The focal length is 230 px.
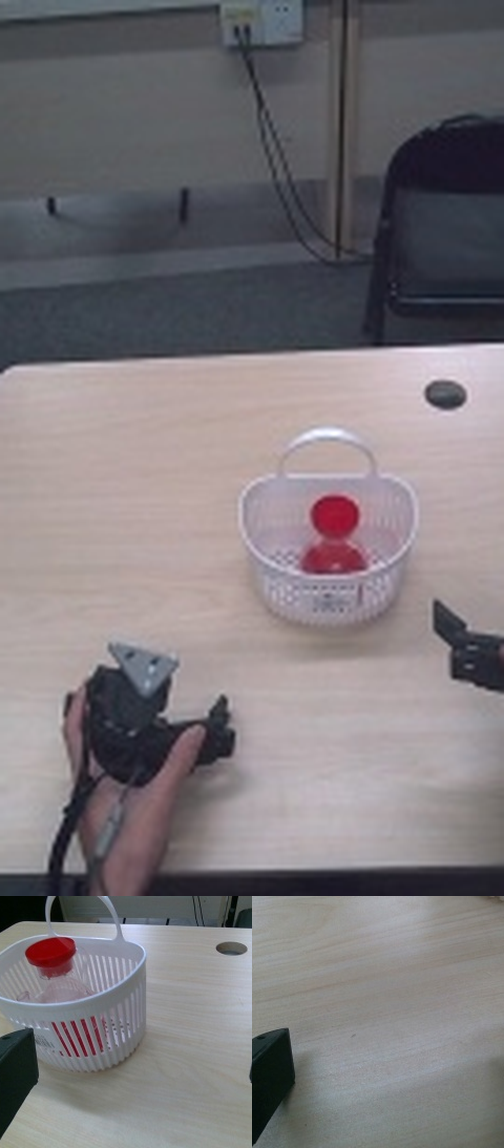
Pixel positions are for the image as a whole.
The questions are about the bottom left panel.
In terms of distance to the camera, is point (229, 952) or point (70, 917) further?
point (70, 917)

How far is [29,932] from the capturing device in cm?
55.5

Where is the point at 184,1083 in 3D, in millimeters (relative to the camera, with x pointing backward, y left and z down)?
(-220, -56, 59)

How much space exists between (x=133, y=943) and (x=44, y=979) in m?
0.090

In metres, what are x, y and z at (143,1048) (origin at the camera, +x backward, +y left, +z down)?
(-0.256, -0.019, 0.030)

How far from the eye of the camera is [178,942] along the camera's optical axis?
42.6 cm

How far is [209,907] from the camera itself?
58.33 inches

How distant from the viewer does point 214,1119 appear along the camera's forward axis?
7.61 inches

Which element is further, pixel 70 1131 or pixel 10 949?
pixel 10 949

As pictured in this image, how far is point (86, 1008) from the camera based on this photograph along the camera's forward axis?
6.70 inches

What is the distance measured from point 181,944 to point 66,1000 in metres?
0.295

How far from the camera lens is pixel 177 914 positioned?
1.583 metres

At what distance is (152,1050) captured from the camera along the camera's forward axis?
0.828 ft

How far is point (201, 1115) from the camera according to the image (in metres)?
0.196

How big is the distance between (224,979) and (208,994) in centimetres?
4.4

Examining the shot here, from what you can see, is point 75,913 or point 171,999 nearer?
point 171,999

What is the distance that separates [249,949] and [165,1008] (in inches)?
8.00
